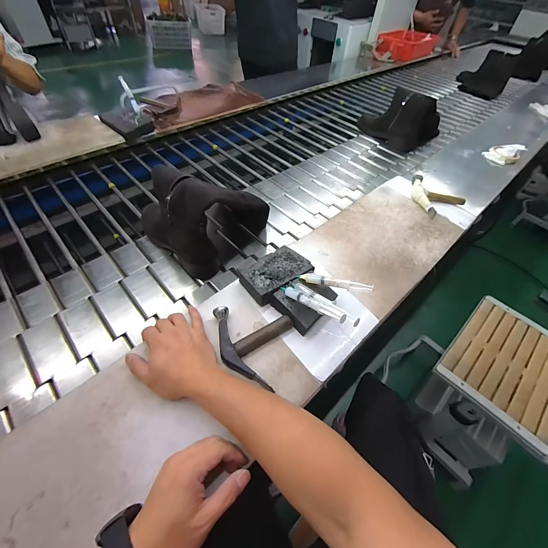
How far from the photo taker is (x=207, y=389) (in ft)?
1.21

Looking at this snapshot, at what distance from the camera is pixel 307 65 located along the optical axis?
1.94 meters

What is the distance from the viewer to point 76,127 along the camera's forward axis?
0.92 metres

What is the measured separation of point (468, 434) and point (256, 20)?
2018mm

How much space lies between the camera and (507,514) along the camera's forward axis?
933 millimetres

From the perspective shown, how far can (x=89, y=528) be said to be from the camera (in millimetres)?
328

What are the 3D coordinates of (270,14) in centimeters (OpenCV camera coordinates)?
(-1.8, -130.2, 140.0)

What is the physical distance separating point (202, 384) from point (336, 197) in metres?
0.69

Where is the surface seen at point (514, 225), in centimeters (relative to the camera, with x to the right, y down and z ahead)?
(174.0, -34.9, 202.2)

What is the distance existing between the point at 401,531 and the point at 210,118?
1.27m

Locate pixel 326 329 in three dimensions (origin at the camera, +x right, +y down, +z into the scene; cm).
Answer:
(9.4, 10.1, 50.7)

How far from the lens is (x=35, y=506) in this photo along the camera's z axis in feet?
1.10

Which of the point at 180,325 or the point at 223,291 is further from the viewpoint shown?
the point at 223,291

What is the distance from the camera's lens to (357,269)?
59.9cm

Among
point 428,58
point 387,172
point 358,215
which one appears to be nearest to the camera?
point 358,215

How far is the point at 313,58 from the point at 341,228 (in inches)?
73.27

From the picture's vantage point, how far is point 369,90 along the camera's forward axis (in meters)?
1.53

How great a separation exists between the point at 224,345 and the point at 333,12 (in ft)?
7.66

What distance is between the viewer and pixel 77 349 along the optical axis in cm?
50.8

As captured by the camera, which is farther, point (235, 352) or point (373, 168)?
point (373, 168)

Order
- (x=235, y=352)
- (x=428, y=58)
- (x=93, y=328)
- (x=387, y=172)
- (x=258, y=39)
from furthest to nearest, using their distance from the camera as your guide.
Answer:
(x=428, y=58)
(x=258, y=39)
(x=387, y=172)
(x=93, y=328)
(x=235, y=352)

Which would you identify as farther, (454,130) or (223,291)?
(454,130)

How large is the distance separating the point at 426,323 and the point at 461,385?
0.74 m
